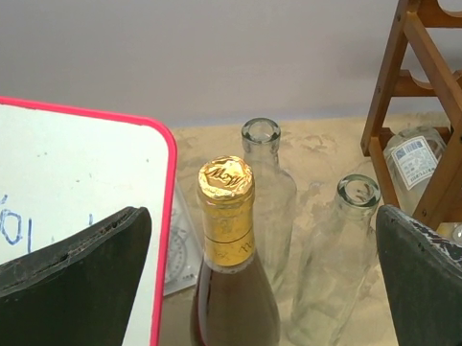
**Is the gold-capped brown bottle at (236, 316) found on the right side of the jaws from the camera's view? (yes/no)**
No.

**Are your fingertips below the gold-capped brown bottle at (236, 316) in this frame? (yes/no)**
No.

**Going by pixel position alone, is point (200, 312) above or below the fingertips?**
Below.

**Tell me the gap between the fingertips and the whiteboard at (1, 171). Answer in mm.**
283 mm.

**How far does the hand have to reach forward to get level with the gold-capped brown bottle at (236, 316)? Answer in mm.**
18 mm.

